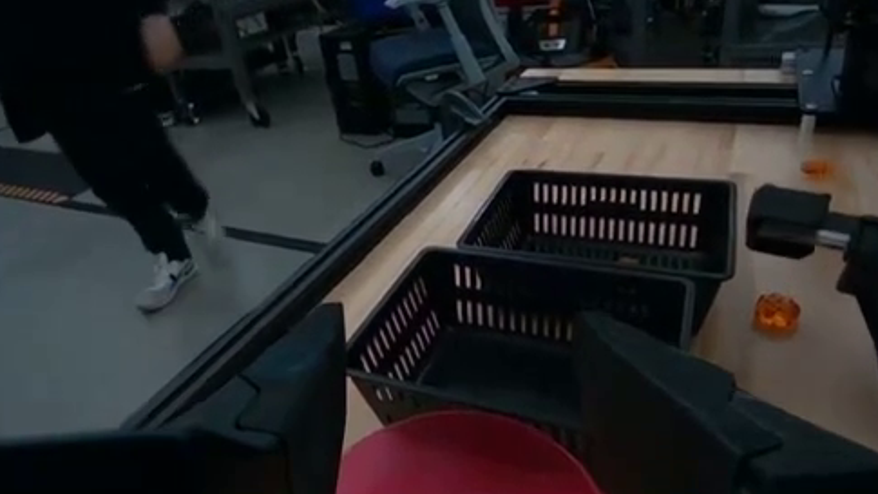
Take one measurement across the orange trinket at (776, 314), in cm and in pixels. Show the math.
Actual size ≈ 2.5 cm
Edges: (753, 314), (799, 314)
Size in the image = 799 − 753 = 46 px
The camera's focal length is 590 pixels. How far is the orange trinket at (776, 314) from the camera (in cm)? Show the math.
Distance from the camera = focal length × actual size ÷ size in the image = 590 × 2.5 ÷ 46 = 32.1 cm
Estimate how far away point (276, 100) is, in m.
3.840
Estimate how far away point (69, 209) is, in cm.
274.7
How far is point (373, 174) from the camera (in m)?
2.617
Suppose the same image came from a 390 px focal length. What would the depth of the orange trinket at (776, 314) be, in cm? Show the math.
Distance from the camera = focal length × actual size ÷ size in the image = 390 × 2.5 ÷ 46 = 21.2 cm
